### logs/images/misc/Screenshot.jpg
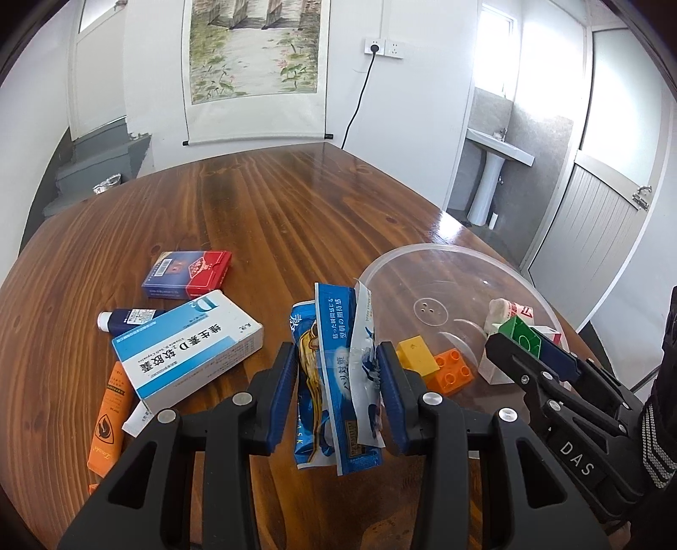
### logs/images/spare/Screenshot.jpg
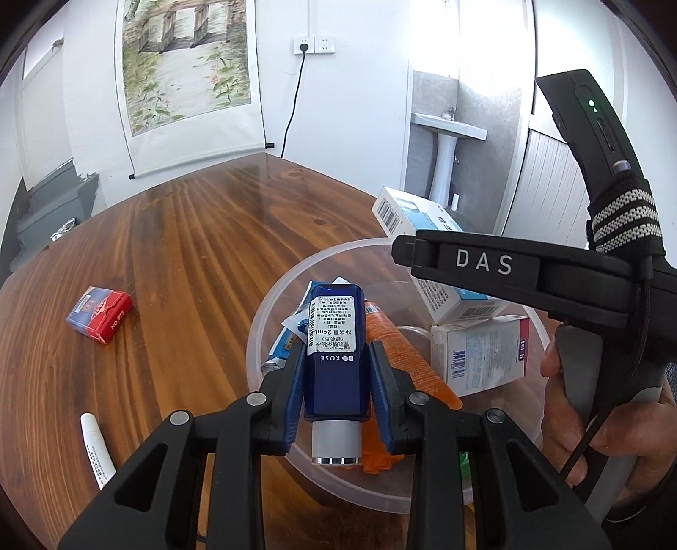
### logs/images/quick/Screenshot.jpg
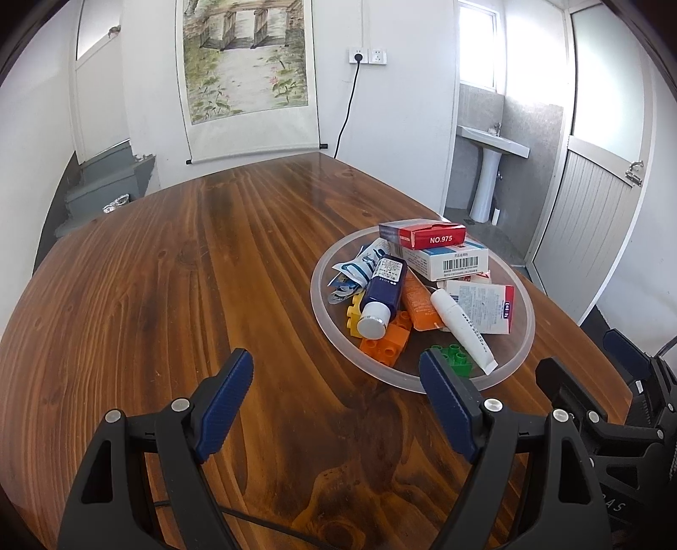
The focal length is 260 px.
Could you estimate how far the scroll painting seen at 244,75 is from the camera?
890 millimeters
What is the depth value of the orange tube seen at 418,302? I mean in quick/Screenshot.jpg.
210 millimeters
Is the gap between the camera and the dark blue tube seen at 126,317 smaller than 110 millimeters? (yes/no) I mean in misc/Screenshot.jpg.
no
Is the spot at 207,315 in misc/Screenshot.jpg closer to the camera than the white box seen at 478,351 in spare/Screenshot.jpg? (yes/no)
no
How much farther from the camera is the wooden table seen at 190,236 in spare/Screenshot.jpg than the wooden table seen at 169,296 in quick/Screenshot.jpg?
47 millimeters
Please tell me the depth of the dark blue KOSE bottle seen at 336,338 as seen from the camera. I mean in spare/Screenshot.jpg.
113 millimeters
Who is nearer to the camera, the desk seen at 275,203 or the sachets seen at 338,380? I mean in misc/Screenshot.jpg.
the sachets
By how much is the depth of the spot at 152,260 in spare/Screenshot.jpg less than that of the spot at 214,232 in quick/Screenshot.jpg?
104 millimeters
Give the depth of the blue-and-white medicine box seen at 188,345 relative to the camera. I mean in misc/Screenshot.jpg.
159 millimeters
